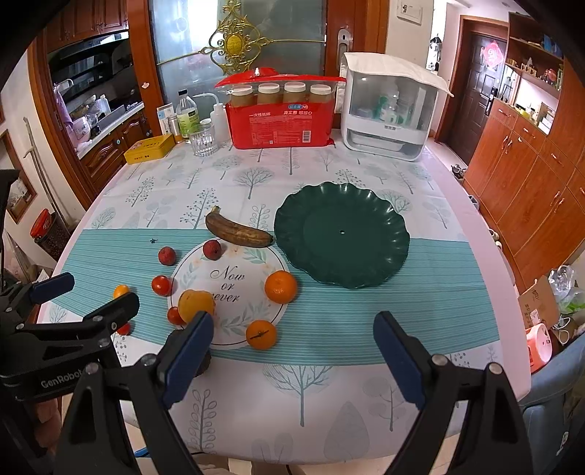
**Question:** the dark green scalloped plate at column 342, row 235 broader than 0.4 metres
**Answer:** no

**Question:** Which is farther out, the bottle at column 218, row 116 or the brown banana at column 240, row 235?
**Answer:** the bottle

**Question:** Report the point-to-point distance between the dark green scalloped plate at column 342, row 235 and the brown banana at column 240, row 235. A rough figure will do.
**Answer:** 0.18 metres

